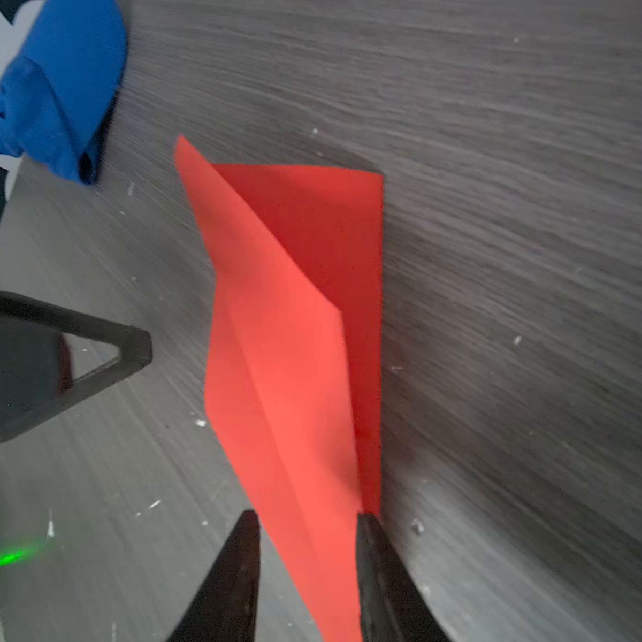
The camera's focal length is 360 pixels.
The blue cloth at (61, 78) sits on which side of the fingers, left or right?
To line up with the blue cloth at (61, 78), the gripper must shift left.
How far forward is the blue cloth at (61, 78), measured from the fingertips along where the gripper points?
Looking down the gripper's axis, the fingertips are behind the blue cloth at (61, 78) by 27.7 centimeters.
